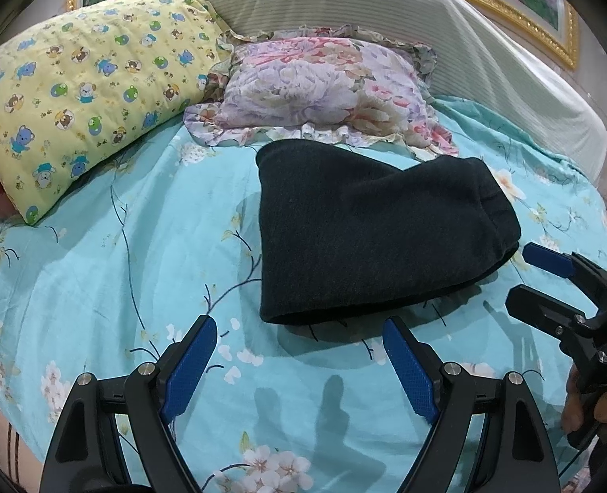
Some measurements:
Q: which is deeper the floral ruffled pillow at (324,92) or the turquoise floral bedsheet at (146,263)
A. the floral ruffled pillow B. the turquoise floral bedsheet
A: A
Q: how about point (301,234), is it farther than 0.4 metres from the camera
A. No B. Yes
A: A
